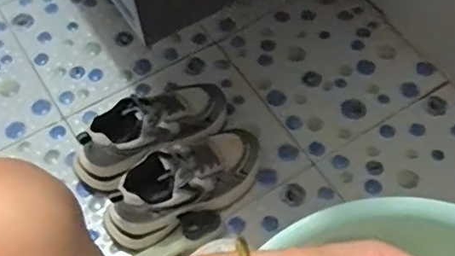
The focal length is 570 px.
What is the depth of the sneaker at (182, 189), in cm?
83.9
